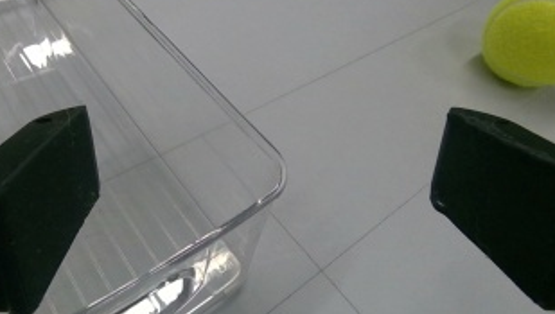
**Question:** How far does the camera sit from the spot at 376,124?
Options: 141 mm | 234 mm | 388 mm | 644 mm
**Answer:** 234 mm

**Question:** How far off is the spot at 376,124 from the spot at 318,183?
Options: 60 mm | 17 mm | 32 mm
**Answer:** 60 mm

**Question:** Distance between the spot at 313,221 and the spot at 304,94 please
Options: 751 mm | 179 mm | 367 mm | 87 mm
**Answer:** 87 mm

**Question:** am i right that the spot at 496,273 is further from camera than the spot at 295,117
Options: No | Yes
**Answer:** No

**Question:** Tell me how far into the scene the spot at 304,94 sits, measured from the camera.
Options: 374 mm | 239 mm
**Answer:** 239 mm

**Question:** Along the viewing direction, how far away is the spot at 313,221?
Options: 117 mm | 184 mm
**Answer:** 184 mm

